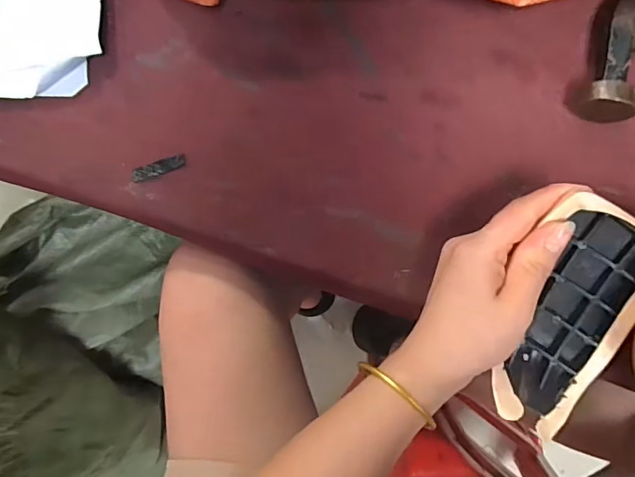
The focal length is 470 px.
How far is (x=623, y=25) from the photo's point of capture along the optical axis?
0.300m

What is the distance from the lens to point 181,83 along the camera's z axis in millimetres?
348

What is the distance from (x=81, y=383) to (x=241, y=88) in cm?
54.6

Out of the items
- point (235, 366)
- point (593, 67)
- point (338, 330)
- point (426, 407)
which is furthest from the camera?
point (338, 330)

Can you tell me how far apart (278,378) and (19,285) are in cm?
52.7

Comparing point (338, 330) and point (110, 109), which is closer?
point (110, 109)

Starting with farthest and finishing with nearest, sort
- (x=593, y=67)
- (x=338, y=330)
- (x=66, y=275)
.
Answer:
(x=338, y=330) > (x=66, y=275) > (x=593, y=67)

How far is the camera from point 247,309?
15.40 inches

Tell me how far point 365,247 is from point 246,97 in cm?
14.2

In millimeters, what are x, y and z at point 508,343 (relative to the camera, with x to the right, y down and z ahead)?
(106, 59, 261)

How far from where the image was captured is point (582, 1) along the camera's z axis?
0.330 metres

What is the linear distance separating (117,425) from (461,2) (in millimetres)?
747

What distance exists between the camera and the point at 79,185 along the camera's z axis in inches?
13.83

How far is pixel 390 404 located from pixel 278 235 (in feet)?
0.448

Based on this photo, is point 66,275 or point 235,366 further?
point 66,275

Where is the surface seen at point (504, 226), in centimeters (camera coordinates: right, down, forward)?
(10.6, -0.7, 26.3)

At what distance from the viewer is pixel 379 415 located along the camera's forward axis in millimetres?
266

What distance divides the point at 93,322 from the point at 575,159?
0.677 m

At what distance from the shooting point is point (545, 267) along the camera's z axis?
0.262 meters

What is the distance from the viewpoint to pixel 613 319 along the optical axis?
0.927 feet

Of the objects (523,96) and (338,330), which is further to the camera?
(338,330)

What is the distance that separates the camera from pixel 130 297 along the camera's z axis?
707 millimetres

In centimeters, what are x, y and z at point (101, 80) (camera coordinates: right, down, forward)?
(-16.6, -12.1, 35.4)
